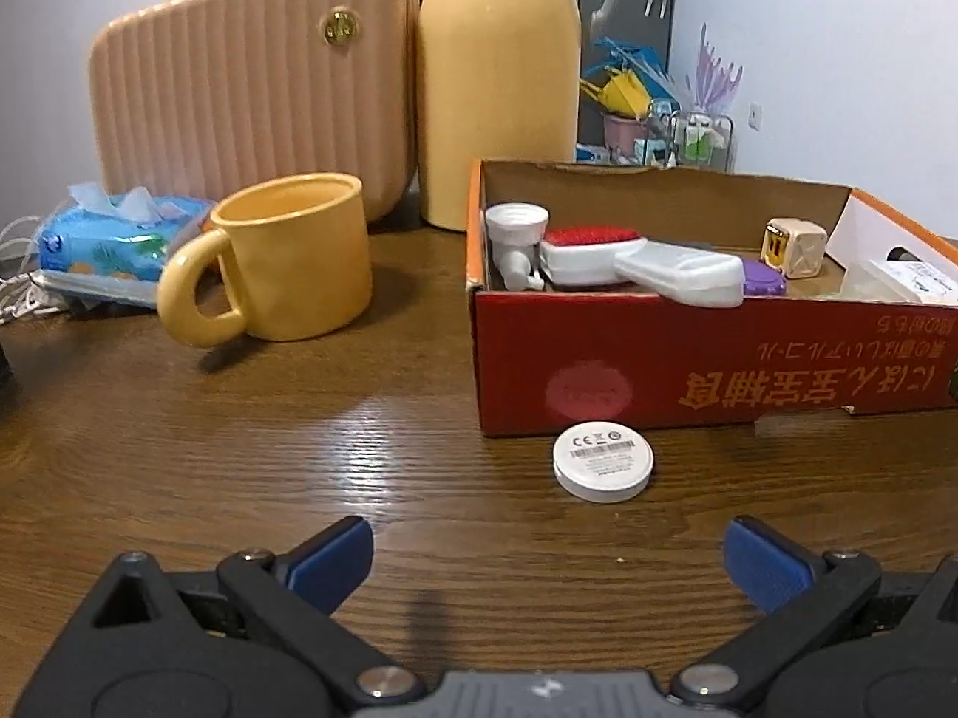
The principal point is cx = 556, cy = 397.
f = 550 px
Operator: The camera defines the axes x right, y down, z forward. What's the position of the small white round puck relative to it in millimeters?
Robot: (21, 30, 221)
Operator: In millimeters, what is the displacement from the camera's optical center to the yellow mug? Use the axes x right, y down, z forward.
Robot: (-142, -64, 279)
